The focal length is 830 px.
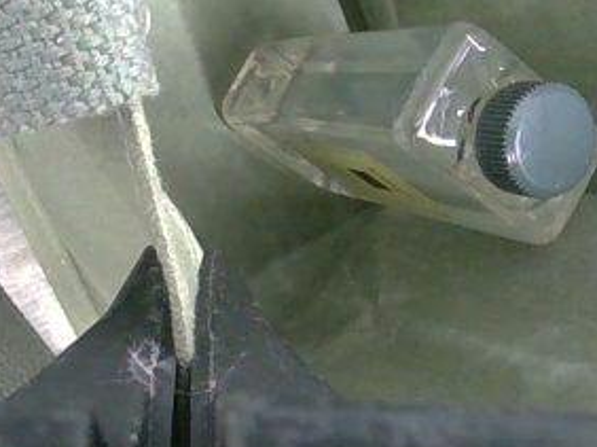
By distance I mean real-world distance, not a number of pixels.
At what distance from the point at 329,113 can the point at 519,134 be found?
7.1cm

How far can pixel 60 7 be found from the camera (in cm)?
9.3

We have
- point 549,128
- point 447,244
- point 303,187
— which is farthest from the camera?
point 303,187

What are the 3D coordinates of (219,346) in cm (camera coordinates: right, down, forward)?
(-0.9, 1.4, 9.7)

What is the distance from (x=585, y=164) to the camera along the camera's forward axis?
26.1 centimetres

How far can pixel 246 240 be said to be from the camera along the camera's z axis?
0.407m

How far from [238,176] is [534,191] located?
0.578 ft

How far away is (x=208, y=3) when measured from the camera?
382 mm

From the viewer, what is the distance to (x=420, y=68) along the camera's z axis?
0.864 feet

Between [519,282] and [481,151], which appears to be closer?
[481,151]

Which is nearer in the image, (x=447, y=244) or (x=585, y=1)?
(x=585, y=1)

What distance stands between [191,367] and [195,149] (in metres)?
0.305

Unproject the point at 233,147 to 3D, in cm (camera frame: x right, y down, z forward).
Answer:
(-3.2, -3.7, 39.8)

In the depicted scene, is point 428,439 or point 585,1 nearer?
point 428,439

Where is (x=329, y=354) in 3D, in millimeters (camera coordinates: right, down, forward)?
(11, 50, 325)

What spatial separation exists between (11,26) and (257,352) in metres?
0.047

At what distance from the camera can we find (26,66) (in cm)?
9.4

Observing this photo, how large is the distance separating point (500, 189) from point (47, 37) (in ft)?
0.628

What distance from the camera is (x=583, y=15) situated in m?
0.293

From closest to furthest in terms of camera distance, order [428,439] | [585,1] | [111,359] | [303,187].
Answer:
[428,439] < [111,359] < [585,1] < [303,187]

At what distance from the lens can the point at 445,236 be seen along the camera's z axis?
350mm

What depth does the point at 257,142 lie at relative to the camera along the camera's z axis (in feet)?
1.272
